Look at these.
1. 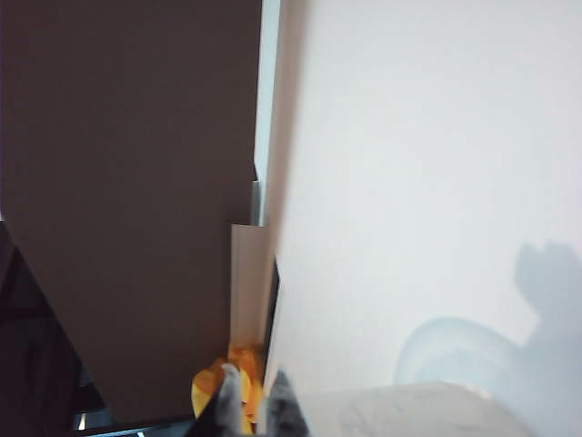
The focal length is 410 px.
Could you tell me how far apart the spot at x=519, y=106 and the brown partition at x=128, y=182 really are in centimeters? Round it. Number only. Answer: 49
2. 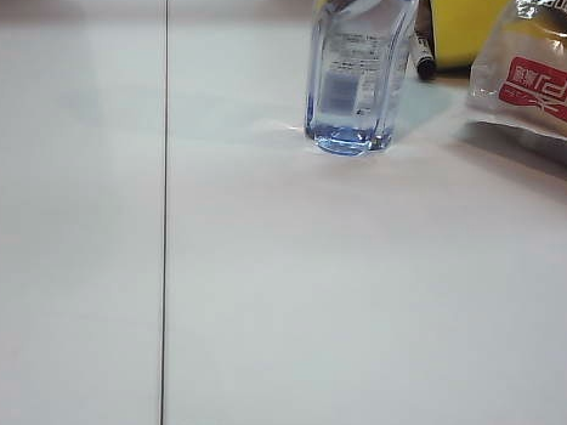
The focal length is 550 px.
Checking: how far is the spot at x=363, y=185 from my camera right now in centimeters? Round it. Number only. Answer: 34
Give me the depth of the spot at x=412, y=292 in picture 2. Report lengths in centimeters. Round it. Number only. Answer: 27
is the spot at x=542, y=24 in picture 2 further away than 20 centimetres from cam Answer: Yes
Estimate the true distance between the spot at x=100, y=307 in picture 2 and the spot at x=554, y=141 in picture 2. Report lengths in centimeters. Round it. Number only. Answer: 28
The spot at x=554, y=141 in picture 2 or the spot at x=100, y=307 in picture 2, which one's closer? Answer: spot at x=100, y=307 in picture 2
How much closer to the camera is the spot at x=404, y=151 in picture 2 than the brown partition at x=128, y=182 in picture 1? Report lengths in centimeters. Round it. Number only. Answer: 15
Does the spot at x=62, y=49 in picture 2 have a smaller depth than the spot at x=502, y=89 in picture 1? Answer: No
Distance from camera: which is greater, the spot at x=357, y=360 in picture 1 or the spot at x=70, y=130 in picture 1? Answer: spot at x=70, y=130 in picture 1
